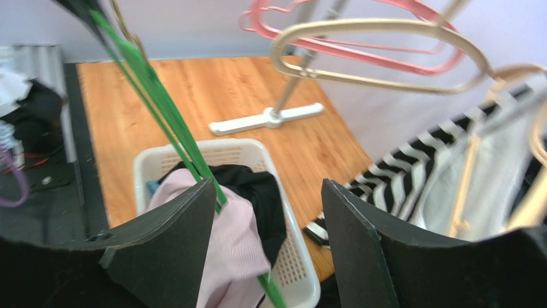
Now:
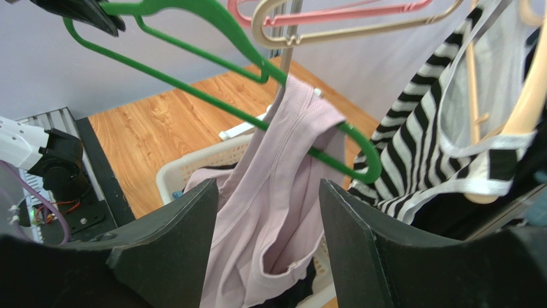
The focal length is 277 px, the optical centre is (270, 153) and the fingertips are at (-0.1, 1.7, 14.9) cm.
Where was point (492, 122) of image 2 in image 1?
[470, 233]
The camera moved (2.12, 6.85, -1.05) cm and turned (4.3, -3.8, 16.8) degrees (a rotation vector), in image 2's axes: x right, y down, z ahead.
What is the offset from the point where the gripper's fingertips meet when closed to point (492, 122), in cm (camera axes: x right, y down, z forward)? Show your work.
Match in image 1: (470, 233)
Lens distortion: small
Corrected for the turn = (470, 233) rotated by (-4.3, 3.8, -16.8) degrees = (522, 192)
Parallax in y = 192 - 122 = 70 px
Pixels from centre = 192 - 153 = 39 px
Depth = (focal length · move down - pixels from centre · move ahead) / parallax = (277 · 6.85 - 39 · (-1.05)) / 70 = (1897.45 - (-40.95)) / 70 = 1938.4 / 70 = 27.7 cm
Right of the camera ≈ 22.7 cm
Down from the camera ≈ -3.1 cm
Offset = (right, down, depth) - fingertips = (22.7, -3.1, 27.7) - (-0.1, 1.7, 14.9) = (22.8, -4.8, 12.8) cm
Would the fingertips close on that exact spot? no
